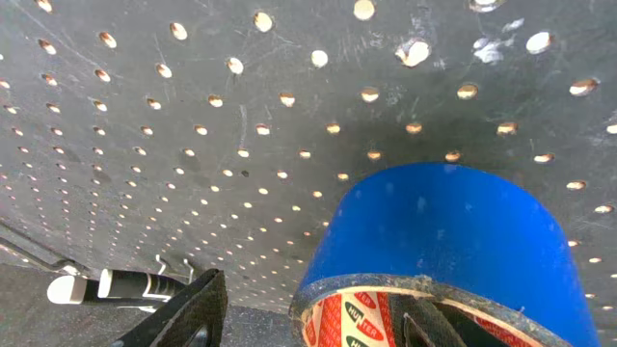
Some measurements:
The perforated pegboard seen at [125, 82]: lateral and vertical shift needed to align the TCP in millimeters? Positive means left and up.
64, 51
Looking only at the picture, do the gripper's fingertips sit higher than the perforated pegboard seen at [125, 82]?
no
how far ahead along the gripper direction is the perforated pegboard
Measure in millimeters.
37
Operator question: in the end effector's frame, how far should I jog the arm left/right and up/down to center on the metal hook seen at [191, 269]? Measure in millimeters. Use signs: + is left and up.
102, -125
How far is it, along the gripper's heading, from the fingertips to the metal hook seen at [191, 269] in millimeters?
125
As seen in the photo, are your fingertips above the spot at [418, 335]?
yes
